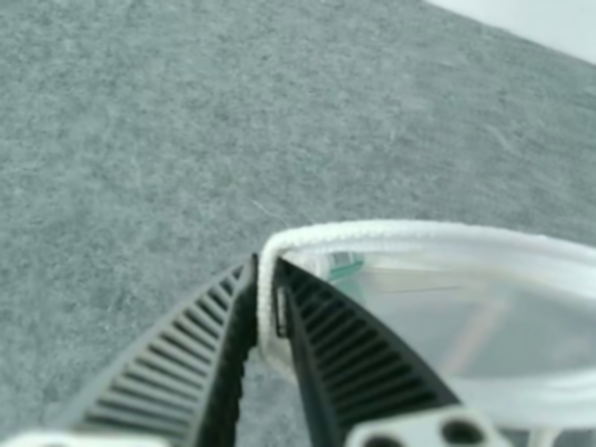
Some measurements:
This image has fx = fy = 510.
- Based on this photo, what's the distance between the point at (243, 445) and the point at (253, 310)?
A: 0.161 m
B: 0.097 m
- A
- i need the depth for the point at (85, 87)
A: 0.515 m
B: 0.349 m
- B
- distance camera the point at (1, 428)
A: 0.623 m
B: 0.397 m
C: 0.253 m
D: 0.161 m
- C
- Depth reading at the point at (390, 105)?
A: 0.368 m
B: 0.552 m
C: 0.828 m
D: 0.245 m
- A
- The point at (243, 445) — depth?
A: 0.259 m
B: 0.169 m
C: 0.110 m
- A
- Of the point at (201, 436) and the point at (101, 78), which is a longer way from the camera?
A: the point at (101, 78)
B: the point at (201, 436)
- A
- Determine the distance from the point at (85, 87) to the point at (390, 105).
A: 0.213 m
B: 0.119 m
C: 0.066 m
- A
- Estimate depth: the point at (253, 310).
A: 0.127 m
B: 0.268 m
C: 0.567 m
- A
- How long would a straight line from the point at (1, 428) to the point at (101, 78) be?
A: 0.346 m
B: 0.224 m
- B
